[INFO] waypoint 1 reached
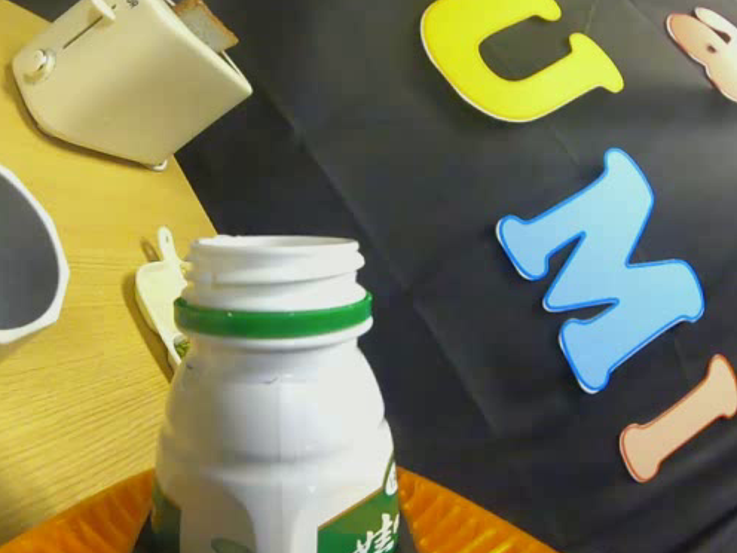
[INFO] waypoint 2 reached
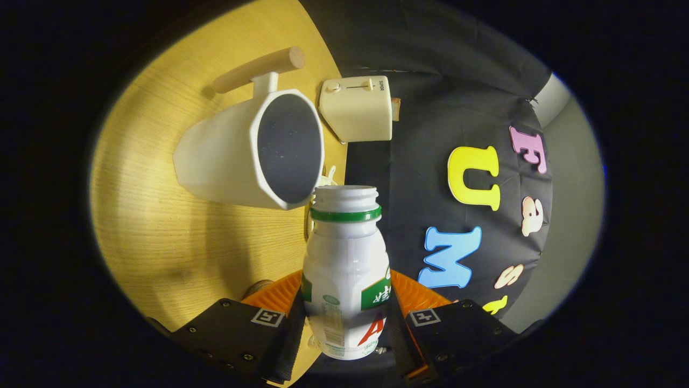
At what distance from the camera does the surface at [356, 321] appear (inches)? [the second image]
Roughly 3.4 in from the viewpoint.
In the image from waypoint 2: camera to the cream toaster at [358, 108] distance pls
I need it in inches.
14.3 in from the camera.
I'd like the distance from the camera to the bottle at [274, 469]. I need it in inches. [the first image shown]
Estimated at 3.3 in.
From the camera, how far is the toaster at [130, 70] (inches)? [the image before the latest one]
Somewhere near 14.9 in.
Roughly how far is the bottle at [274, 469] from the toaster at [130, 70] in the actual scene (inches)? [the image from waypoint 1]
It's about 17.4 in.
